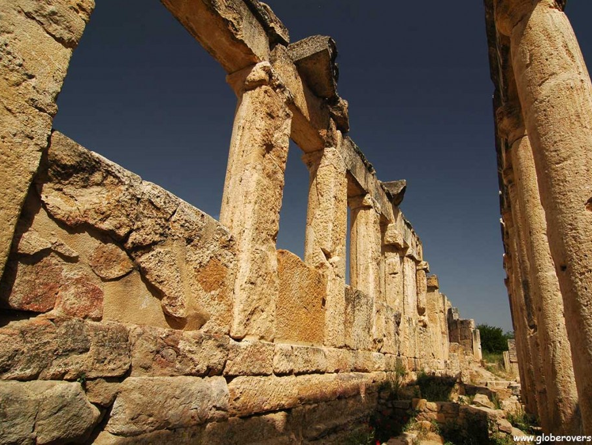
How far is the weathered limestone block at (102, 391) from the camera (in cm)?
243.9
